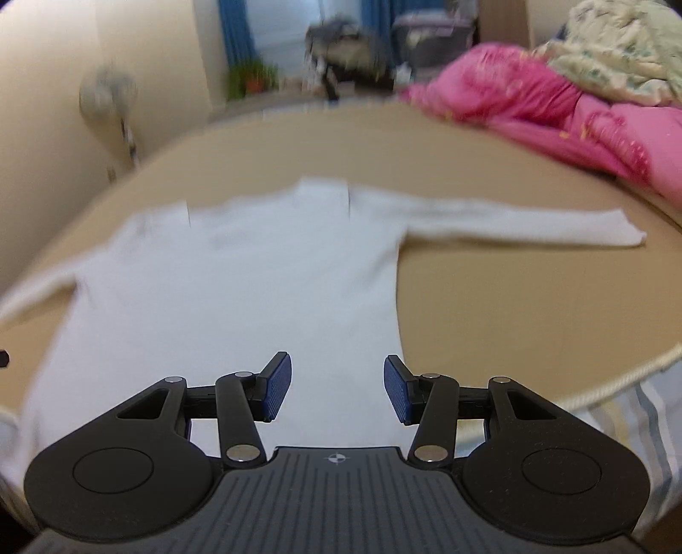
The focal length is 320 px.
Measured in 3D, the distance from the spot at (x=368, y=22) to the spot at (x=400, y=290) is 2.650 metres.
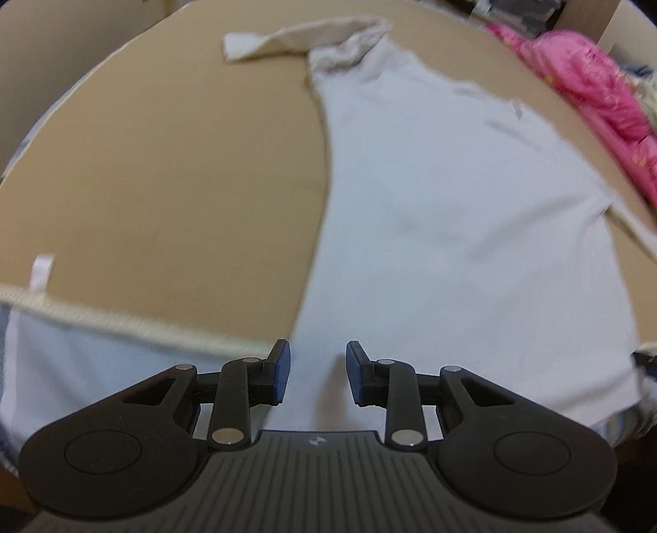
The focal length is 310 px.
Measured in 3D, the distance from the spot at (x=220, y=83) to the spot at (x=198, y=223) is 0.199 metres.
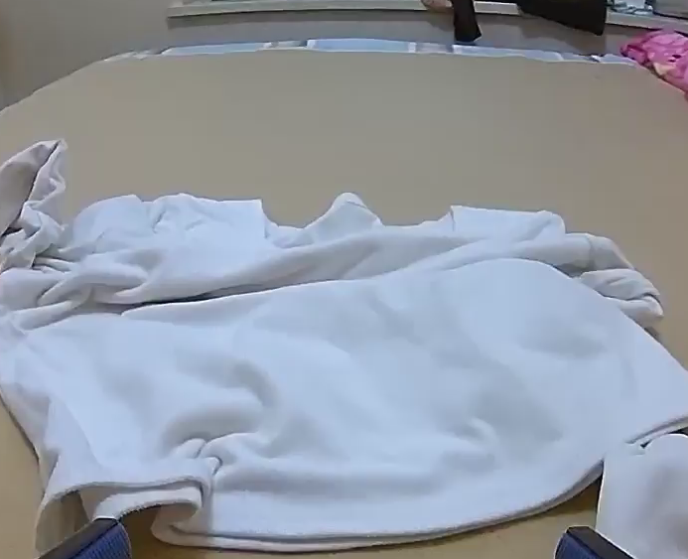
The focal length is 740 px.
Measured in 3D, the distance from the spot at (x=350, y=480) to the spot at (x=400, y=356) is 0.111 metres.
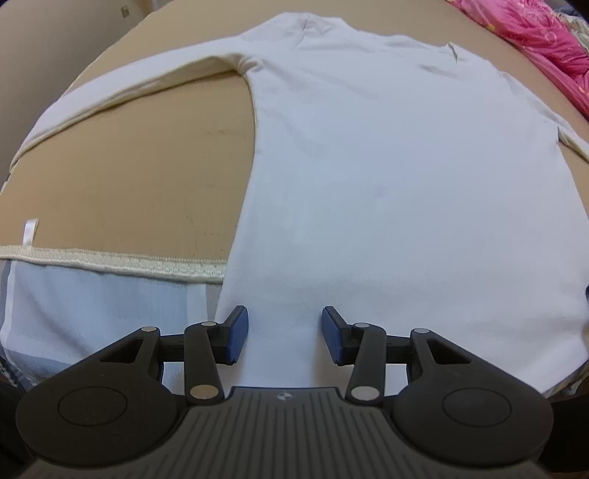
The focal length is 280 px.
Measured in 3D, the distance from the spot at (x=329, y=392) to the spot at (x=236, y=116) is 0.231 metres.
